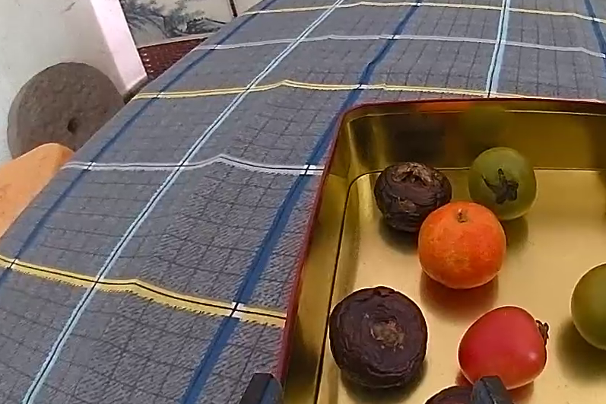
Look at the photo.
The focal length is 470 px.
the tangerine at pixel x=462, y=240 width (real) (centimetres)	4
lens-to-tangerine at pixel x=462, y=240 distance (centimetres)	20
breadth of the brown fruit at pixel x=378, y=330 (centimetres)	4
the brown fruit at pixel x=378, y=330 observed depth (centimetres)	18
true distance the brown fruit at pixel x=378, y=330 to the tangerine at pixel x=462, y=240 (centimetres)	5
